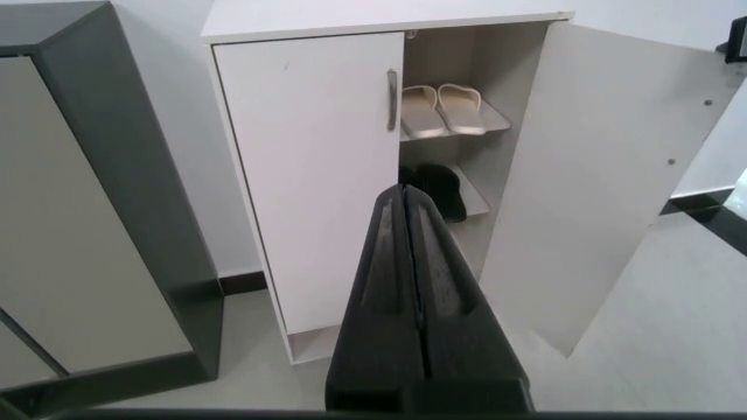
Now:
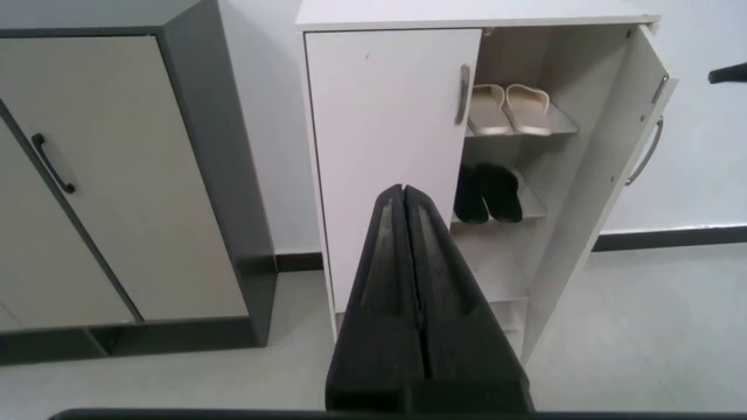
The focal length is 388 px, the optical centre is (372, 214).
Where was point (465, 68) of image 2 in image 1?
[391, 73]
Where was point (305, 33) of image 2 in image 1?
[213, 45]
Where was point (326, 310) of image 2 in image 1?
[277, 332]
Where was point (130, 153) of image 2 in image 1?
[21, 191]
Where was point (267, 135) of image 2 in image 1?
[194, 154]
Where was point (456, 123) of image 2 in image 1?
[389, 129]
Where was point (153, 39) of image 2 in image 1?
[28, 59]
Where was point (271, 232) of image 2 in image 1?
[210, 254]
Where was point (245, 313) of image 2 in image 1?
[188, 348]
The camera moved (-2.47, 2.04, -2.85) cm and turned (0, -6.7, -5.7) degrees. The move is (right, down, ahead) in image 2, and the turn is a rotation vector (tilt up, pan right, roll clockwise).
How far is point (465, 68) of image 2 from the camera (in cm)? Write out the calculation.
In image 1: (391, 73)
Lens distortion: small
With the camera's turn undone = (391, 73) rotated by (0, 6.7, 5.7) degrees = (451, 76)
Parallax in x = 451 − 465 = -14 px
Pixels from centre = 451 − 372 = 79 px
Depth = (focal length × move right − pixels from centre × move ahead) / parallax = (388 × (-2.47) − 79 × (-2.85)) / (-14) = (-958.36 − (-225.15)) / (-14) = -733.21 / (-14) = 52.4 cm
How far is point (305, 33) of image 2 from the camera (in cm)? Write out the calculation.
In image 1: (213, 45)
Lens distortion: small
With the camera's turn undone = (213, 45) rotated by (0, 6.7, 5.7) degrees = (280, 39)
Parallax in x = 280 − 305 = -25 px
Pixels from centre = 280 − 372 = -92 px
Depth = (focal length × move right − pixels from centre × move ahead) / parallax = (388 × (-2.47) − (-92) × (-2.85)) / (-25) = (-958.36 − 262.2) / (-25) = -1220.56 / (-25) = 48.8 cm
